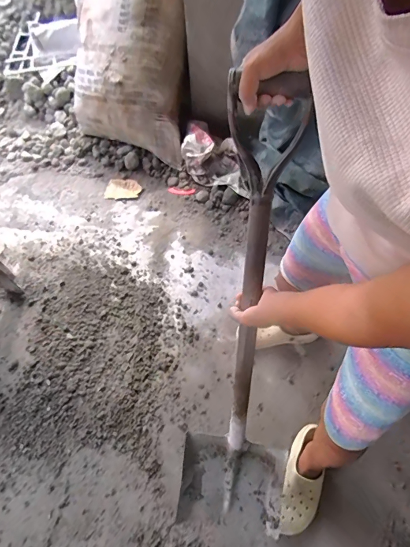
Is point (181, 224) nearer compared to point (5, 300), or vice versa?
point (5, 300)

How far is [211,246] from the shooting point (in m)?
1.393

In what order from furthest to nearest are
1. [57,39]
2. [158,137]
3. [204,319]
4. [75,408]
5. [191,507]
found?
1. [57,39]
2. [158,137]
3. [204,319]
4. [75,408]
5. [191,507]

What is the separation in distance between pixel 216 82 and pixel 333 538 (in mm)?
1733

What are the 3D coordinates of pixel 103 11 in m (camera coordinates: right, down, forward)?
(-0.404, -1.047, 1.398)

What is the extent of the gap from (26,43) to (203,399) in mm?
2107

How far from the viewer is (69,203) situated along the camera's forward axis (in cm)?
157.0

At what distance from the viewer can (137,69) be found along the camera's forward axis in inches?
55.43

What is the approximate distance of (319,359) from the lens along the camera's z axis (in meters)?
1.118

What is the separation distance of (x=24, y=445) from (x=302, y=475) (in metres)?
0.778

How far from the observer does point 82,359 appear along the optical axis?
1.141m

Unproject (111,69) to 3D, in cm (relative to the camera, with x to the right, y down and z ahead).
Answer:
(-37.0, -80.9, 138.9)

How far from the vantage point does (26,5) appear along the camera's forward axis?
1957mm

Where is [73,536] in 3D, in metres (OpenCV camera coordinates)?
(-0.335, 0.671, 0.893)

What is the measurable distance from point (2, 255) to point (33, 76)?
107.8 cm

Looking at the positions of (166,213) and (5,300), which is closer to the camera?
(5,300)

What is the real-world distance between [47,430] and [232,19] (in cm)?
166.0

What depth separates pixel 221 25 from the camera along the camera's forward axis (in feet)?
4.659

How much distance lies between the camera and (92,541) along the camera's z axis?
887mm

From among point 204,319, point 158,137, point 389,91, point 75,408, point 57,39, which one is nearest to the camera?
point 389,91

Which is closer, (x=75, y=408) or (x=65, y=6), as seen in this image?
(x=75, y=408)

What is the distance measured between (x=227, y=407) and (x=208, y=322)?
0.284m

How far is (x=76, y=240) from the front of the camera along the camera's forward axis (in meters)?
1.431
